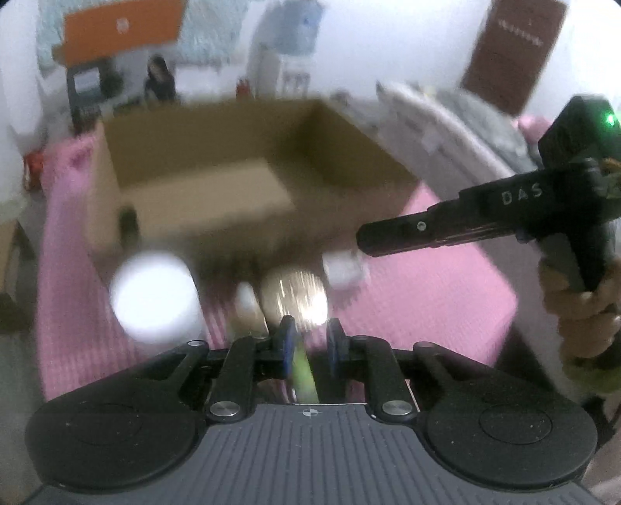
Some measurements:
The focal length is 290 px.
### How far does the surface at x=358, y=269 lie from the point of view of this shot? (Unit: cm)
26.2 cm.

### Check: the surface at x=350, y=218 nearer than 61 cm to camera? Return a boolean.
true

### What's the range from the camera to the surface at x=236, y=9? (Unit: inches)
45.1 in from the camera.

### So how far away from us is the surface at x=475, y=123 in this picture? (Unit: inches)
About 28.0 in.

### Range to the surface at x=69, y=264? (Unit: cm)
Approximately 22.6 cm.

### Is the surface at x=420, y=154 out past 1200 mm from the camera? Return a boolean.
false

